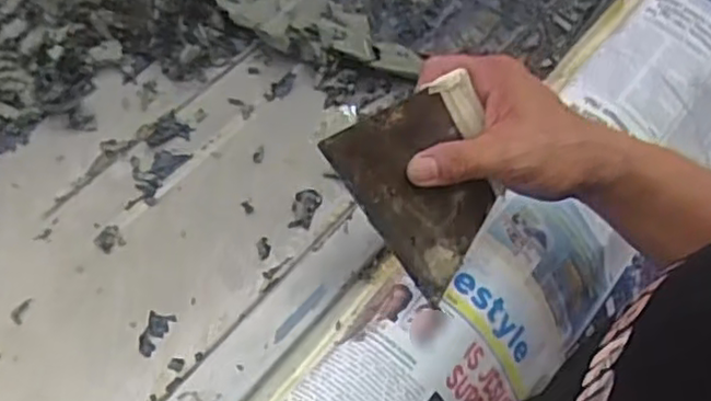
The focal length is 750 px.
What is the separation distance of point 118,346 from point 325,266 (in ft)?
0.483

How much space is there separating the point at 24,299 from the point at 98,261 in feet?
0.175

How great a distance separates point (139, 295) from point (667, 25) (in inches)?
20.17

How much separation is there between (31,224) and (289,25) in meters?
0.246

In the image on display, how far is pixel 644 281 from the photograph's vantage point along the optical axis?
0.647 m

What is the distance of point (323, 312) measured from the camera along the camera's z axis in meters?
0.502

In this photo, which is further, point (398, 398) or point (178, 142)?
point (178, 142)

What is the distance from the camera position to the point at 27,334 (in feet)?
1.558

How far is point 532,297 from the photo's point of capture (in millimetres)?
535

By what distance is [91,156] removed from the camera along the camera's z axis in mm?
553

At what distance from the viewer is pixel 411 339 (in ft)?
1.603

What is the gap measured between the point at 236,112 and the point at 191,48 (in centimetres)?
6.2

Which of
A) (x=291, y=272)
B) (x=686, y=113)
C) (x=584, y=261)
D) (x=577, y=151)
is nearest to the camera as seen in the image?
(x=577, y=151)

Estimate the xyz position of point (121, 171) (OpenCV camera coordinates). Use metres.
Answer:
(-0.170, -0.021, 0.542)

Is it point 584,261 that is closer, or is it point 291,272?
point 291,272

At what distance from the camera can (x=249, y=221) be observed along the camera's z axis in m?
0.531

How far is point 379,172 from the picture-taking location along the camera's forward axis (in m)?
0.434

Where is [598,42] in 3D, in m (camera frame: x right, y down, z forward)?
(0.215, -0.139, 0.675)

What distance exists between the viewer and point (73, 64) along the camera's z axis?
59.2 cm

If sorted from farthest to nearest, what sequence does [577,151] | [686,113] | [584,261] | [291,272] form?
[686,113]
[584,261]
[291,272]
[577,151]

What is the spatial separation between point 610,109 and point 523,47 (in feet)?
0.301

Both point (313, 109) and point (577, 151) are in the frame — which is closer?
point (577, 151)

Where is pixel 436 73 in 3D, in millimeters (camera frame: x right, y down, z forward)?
(48, -73, 445)
